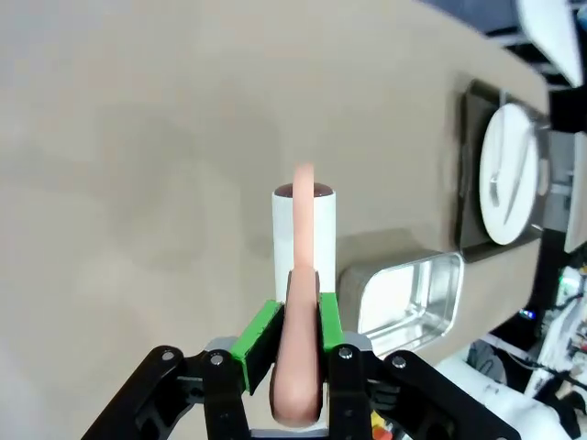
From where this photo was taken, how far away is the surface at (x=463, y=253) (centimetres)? Roughly 48.6 centimetres
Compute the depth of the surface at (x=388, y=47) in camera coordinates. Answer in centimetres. Roughly 36.7 centimetres
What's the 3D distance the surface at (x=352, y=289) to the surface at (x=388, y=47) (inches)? Roughly 11.8 inches
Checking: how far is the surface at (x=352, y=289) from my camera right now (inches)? Roughly 14.4 inches
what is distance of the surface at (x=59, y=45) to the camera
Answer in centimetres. Roughly 20.5 centimetres
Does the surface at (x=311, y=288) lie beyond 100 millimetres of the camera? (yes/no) Yes
